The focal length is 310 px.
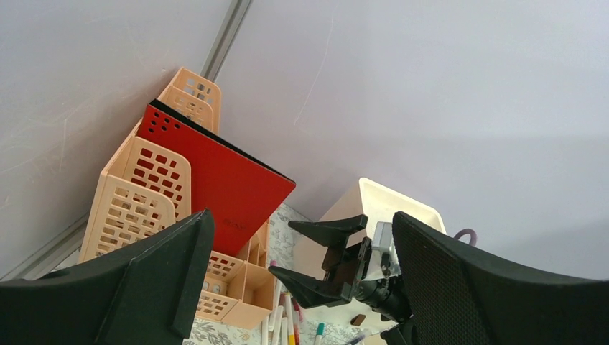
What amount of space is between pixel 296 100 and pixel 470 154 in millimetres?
434

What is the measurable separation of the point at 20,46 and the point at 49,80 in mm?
56

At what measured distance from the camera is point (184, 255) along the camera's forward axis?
11.3cm

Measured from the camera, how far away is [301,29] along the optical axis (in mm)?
659

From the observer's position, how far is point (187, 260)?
0.380 feet

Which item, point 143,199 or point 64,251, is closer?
point 143,199

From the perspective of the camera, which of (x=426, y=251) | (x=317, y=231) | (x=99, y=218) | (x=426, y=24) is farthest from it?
(x=426, y=24)

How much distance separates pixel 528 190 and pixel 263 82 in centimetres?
69.8

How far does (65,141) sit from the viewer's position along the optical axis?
411 mm

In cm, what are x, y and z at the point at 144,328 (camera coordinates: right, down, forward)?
(-4.5, 4.3, 8.6)

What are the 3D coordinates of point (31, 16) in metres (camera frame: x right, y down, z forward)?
(-0.239, -0.139, 0.268)

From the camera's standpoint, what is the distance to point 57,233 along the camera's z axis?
1.762 feet

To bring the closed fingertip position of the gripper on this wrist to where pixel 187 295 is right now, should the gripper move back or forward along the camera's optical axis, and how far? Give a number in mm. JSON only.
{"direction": "back", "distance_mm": 34}

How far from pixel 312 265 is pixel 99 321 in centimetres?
64.8

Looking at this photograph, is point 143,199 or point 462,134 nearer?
point 143,199

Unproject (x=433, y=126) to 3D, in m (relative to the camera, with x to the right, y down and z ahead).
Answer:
(0.295, -0.115, 0.714)

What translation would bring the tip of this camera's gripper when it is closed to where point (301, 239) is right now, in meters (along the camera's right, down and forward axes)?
(-0.010, 0.145, 0.643)

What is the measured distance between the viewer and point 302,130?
2.572 ft

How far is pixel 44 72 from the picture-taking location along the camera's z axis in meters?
0.315

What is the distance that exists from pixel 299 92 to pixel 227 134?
0.782ft

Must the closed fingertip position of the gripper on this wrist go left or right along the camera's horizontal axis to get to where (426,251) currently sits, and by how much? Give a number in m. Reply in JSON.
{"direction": "right", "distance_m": 0.043}

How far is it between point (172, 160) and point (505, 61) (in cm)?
65.4

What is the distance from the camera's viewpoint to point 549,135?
673 mm

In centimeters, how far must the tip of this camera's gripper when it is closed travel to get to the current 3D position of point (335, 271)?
31.2

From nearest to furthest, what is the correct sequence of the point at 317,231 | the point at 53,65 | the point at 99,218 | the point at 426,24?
1. the point at 53,65
2. the point at 99,218
3. the point at 317,231
4. the point at 426,24

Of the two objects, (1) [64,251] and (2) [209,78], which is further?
(2) [209,78]

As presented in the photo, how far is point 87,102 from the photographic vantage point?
0.404 metres
